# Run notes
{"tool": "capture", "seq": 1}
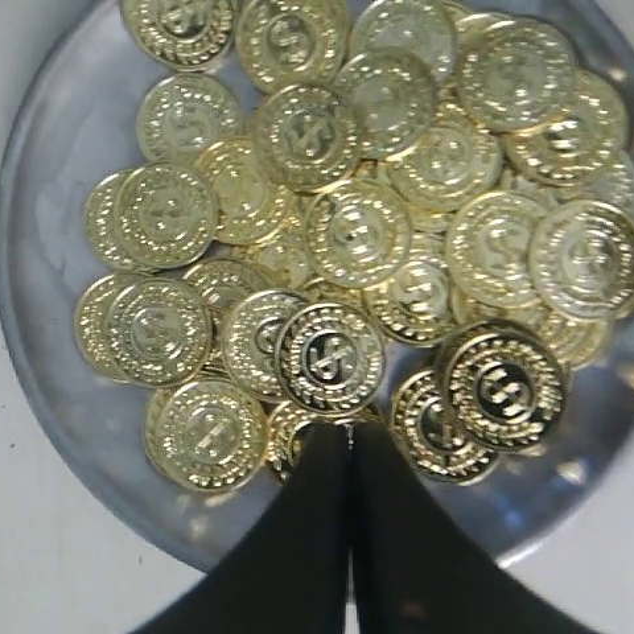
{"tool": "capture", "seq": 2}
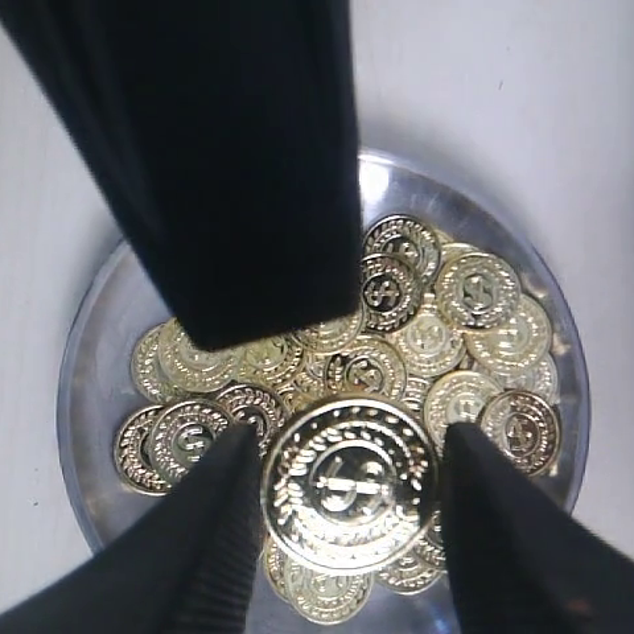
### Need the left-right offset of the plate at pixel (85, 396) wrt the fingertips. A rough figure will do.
For the fingers to line up with the plate at pixel (85, 396), the hand should shift 10 centimetres left.

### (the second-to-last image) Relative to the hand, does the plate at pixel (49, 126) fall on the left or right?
Measured against the claw, the plate at pixel (49, 126) lies left.

